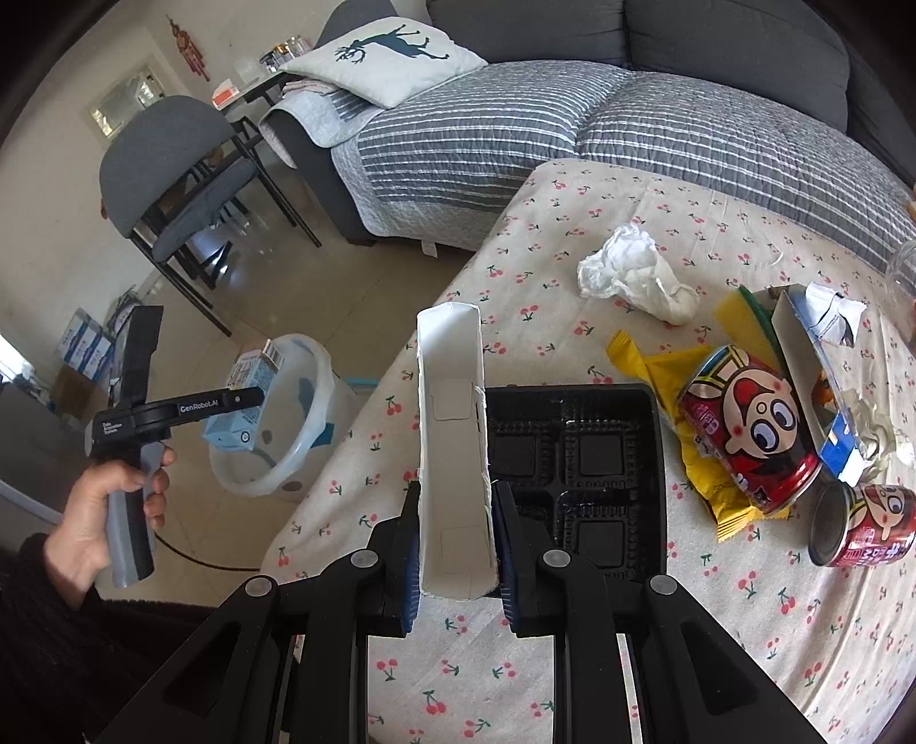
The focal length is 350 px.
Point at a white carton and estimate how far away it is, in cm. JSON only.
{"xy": [456, 520], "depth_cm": 9.7}
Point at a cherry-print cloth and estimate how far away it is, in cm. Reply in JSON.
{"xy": [462, 660], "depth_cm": 16.4}
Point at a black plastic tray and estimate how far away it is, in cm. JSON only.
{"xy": [577, 453], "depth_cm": 20.2}
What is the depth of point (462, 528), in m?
0.096
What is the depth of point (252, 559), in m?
0.598
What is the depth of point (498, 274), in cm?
30.2
